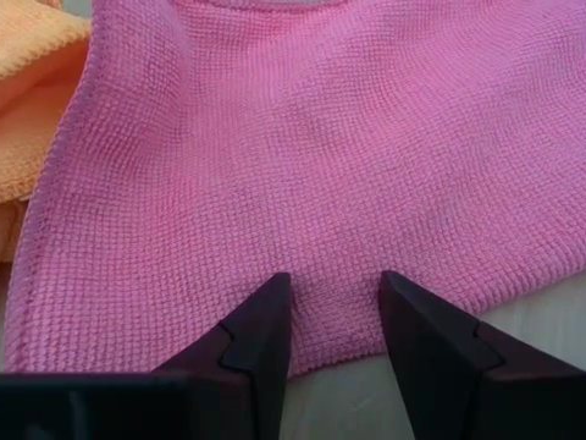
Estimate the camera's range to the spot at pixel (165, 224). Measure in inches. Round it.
5 in
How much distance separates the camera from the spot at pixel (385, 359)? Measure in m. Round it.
0.10 m
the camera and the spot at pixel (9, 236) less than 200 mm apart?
Yep
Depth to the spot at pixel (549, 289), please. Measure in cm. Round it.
10 cm
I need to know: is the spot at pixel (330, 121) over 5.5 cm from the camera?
Yep
